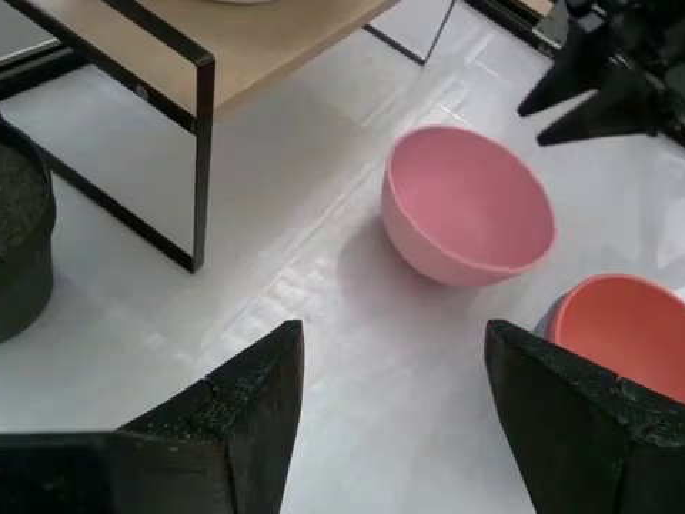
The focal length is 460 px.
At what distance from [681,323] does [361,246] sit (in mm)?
250

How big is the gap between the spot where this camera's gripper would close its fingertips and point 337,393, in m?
0.226

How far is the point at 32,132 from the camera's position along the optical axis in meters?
0.360

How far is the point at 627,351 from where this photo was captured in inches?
13.93

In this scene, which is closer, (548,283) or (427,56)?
(548,283)

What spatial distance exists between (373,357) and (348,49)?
1.238 ft

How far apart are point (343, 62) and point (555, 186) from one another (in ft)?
0.925

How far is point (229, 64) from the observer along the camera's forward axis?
0.250 m

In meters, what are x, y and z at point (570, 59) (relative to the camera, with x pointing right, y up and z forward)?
(0.186, 0.161, 0.372)

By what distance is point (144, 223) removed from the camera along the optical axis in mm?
341

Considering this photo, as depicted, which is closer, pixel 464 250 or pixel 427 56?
pixel 464 250

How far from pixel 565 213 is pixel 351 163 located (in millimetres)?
249

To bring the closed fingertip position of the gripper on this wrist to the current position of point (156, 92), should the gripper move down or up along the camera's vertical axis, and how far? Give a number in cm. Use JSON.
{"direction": "up", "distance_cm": 10.0}

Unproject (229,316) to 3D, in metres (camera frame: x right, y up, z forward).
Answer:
(-0.080, -0.042, 0.328)

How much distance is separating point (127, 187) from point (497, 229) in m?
0.302

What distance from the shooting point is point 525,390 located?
85 millimetres

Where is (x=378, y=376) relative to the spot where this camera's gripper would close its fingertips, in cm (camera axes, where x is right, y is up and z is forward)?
(1.4, -6.7, 22.9)

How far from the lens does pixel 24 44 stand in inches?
15.11

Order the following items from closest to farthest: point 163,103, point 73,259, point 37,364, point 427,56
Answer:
point 163,103, point 37,364, point 73,259, point 427,56

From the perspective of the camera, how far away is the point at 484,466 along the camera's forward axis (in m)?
0.326

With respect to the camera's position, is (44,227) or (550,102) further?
(550,102)

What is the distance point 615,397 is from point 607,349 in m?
0.337

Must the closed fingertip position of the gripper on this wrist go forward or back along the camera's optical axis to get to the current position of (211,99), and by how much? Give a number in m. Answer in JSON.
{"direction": "forward", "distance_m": 0.108}

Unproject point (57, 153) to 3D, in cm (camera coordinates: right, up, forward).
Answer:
(-21.7, 7.9, 35.7)

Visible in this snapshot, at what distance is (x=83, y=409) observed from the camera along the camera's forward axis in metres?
0.270

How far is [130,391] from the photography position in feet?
0.928

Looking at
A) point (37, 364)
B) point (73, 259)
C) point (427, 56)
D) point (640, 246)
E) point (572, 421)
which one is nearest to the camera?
point (572, 421)
